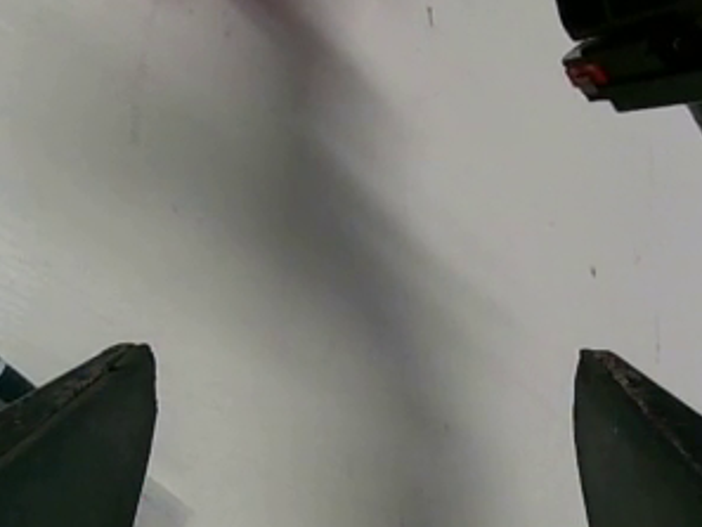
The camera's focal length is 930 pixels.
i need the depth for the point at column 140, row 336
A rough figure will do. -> about 31 centimeters
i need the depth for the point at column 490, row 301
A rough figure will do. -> about 48 centimeters
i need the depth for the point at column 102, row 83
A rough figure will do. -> about 30 centimeters
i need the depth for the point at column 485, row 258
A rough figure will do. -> about 48 centimeters
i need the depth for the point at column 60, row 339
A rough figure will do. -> about 28 centimeters
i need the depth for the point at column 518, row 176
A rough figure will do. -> about 51 centimeters
